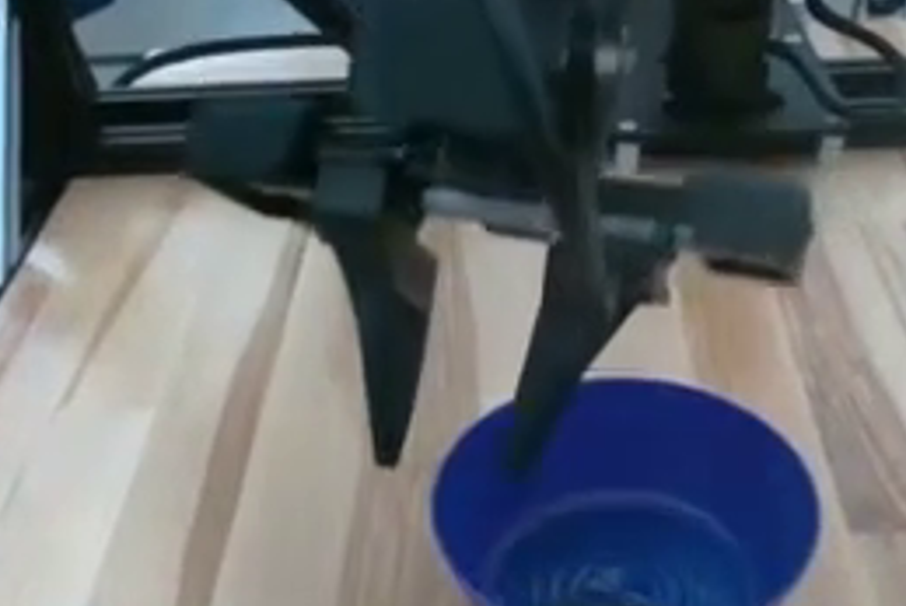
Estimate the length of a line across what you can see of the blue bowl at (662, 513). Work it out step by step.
Actual span ≈ 12.0 cm
Edge pixels: (434, 509), (818, 527)
Span in pixels = √((818 - 434)² + (527 - 509)²) = 384 px
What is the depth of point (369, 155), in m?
0.33
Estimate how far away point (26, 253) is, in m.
0.57
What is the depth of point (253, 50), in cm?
72.0
